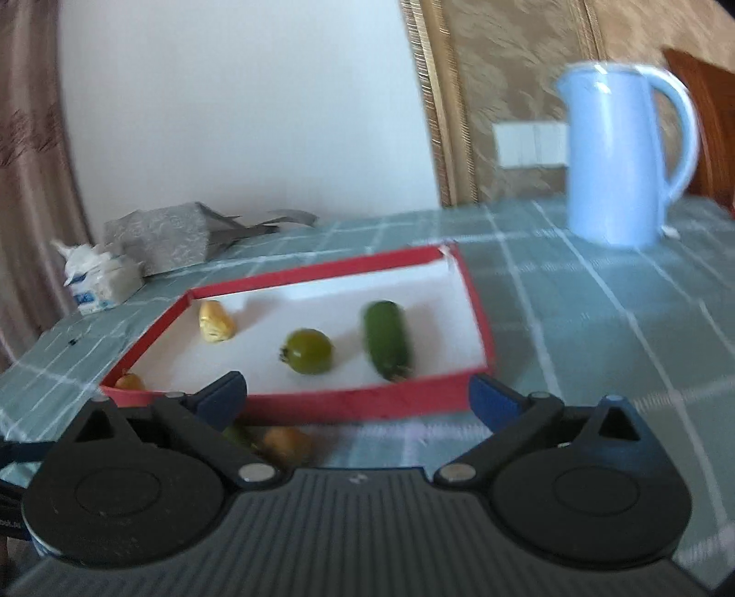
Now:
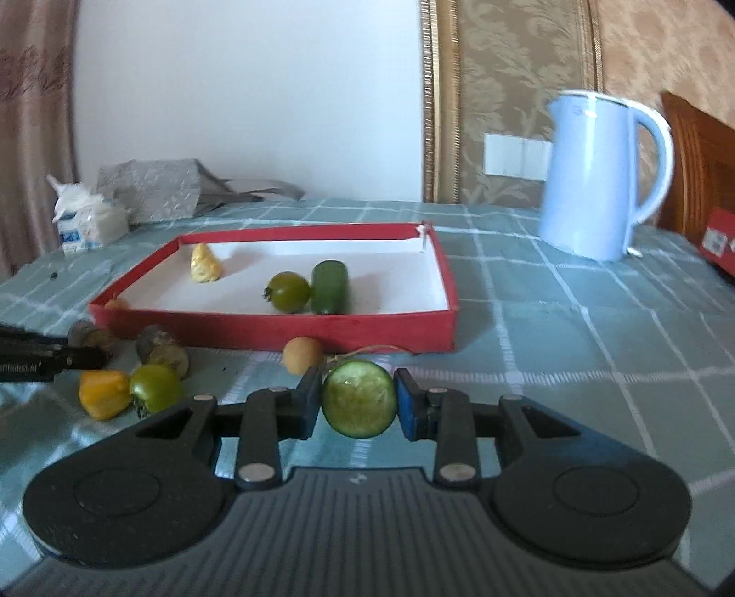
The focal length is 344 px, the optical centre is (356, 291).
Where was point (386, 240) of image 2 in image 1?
[407, 266]
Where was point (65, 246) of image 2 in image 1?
[82, 308]
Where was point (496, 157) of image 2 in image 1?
[510, 147]
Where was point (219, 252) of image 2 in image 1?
[231, 304]
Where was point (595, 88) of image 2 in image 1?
[597, 57]
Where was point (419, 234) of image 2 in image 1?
[443, 256]
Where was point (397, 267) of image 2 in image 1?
[422, 297]
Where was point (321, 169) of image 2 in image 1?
[331, 188]
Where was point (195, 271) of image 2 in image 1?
[205, 332]
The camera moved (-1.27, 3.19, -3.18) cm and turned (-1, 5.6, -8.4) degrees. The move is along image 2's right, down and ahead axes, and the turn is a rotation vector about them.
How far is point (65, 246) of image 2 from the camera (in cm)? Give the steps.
Same point in image 1: (82, 308)
Lens distortion: too large to triangulate
Depth ≈ 49.5 cm
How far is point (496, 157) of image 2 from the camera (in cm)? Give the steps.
Same point in image 1: (510, 147)
Lens distortion: too large to triangulate
Depth ≈ 64.5 cm
